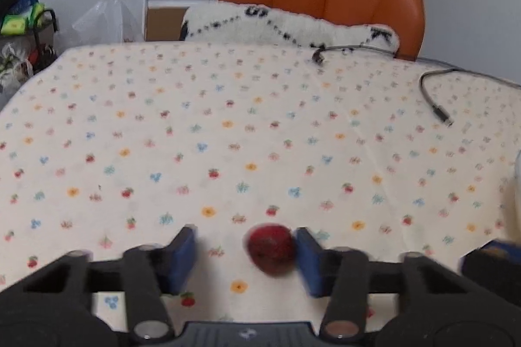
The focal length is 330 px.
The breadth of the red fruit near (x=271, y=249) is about 2 cm.
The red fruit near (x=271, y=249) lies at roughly 15 cm from the camera.
